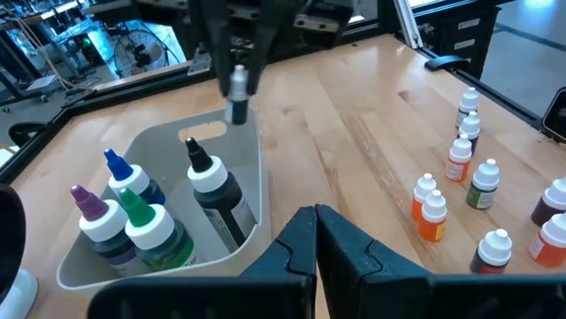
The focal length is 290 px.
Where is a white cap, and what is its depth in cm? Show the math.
Position in the image: (496, 244)
Opposite edges: (484, 261), (508, 236)
Apparent span = √((508 − 484)² + (261 − 236)²) = 35 px
Physical span ≈ 2.2 cm
Distance = focal length × physical span ÷ apparent span = 290 × 2.2 ÷ 35 = 18.2 cm
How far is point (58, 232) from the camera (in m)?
0.352
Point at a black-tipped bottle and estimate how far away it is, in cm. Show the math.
Position in the image: (218, 195)
Opposite edges: (199, 202), (235, 179)
Apparent span = √((235 − 199)² + (202 − 179)²) = 43 px
Physical span ≈ 3.0 cm
Distance = focal length × physical span ÷ apparent span = 290 × 3.0 ÷ 43 = 20.2 cm
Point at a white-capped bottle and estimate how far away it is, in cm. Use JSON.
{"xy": [484, 182], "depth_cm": 23.5}
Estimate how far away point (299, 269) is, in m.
0.061
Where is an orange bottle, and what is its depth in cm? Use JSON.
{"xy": [433, 217], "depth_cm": 22.2}
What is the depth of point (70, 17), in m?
3.886
